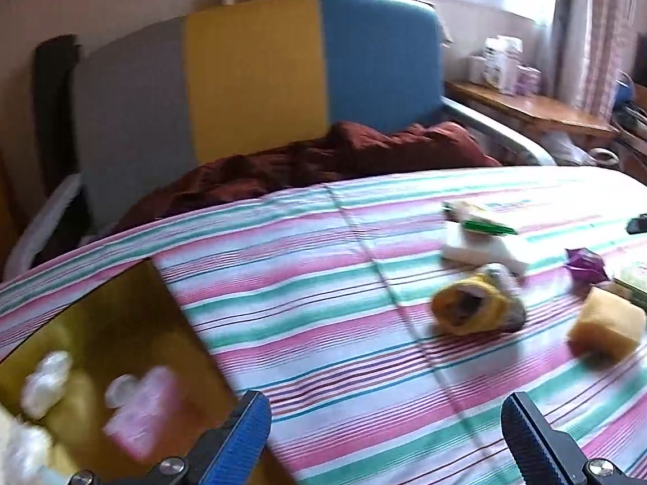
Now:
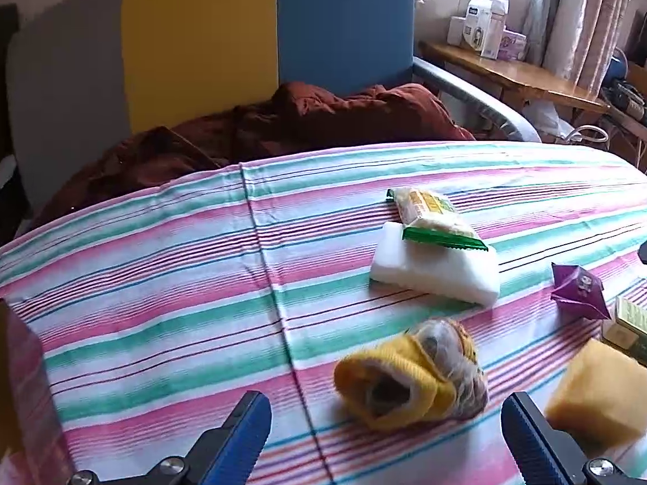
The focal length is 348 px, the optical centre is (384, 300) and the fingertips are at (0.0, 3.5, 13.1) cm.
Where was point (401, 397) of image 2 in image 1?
[476, 306]
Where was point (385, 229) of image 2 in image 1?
[447, 225]
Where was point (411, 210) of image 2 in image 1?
[463, 212]
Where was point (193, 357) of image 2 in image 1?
[323, 301]
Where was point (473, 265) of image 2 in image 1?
[510, 246]
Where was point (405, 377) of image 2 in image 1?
[478, 291]
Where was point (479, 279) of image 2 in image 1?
[515, 255]
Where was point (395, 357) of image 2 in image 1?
[471, 281]
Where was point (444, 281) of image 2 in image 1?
[492, 256]
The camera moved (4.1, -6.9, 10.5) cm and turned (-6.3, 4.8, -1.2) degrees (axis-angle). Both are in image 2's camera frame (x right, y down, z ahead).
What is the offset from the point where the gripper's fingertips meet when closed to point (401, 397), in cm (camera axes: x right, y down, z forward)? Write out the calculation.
Match in image 1: (476, 306)
Lens distortion: small
With the camera's turn undone = (476, 306) rotated by (6.3, -4.8, 1.2) degrees = (446, 269)
Shift in y = 269 − 397 = -128 px
Pixels from centre = 269 − 300 = -31 px
Depth = (focal length × move down − pixels from centre × move ahead) / shift = (348 × (-6.9) − (-31) × 10.5) / (-128) = (-2401.2 − (-325.5)) / (-128) = -2075.7 / (-128) = 16.2 cm
Right of the camera ≈ 0.8 cm
Down from the camera ≈ 4.7 cm
Offset = (right, down, depth) − fingertips = (0.8, 4.7, 16.2) − (0.0, 3.5, 13.1) = (0.8, 1.2, 3.1) cm
Is that point where the fingertips would close? no
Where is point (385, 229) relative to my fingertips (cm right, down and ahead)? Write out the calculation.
Match in image 1: (447, 225)
Lens distortion: small
With the camera's turn undone = (447, 225) rotated by (6.3, -4.8, 1.2) degrees = (421, 186)
Shift in y = 186 − 229 = -43 px
Pixels from centre = 186 − 300 = -114 px
Depth = (focal length × move down − pixels from centre × move ahead) / shift = (348 × (-6.9) − (-114) × 10.5) / (-43) = (-2401.2 − (-1197)) / (-43) = -1204.2 / (-43) = 28.0 cm
Right of the camera = (x − centre x) × depth / focal length = (385 − 384) × 28.0 / 348 = 0.1 cm
Down from the camera = (y − centre y) × depth / focal length = (229 − 300) × 28.0 / 348 = -5.7 cm
Offset = (right, down, depth) − fingertips = (0.1, -5.7, 28.0) − (0.0, 3.5, 13.1) = (0.1, -9.2, 14.9) cm
Is that point where the fingertips would close? no
